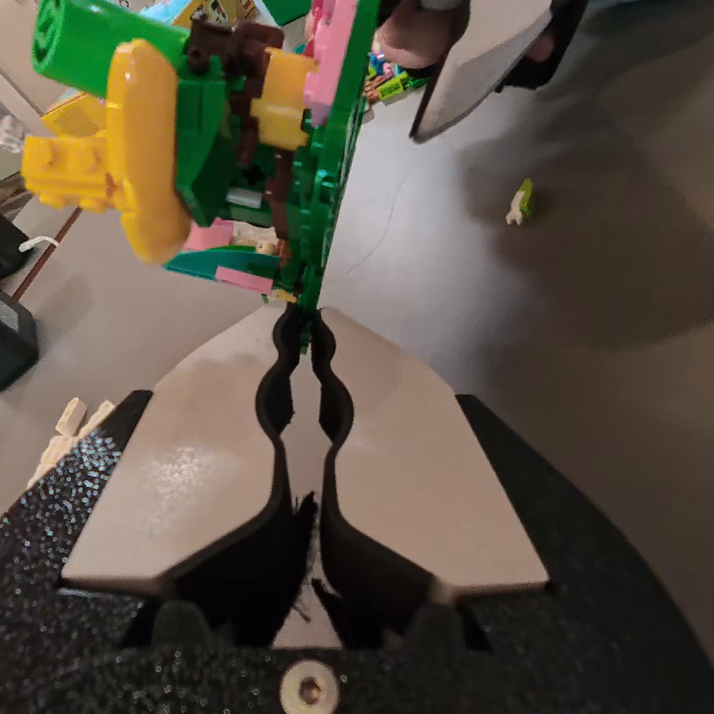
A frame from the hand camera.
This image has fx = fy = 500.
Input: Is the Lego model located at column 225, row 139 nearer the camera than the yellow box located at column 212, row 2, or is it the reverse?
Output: Lego model
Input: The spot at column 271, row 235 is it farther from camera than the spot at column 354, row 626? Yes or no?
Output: No
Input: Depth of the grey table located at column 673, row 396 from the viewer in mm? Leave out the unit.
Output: 155
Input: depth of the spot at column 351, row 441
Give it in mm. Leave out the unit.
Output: 85
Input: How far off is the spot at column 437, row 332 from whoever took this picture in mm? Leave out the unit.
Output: 204
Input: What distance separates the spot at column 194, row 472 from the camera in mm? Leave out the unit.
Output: 76
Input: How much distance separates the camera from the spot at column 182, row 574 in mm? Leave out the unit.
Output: 62
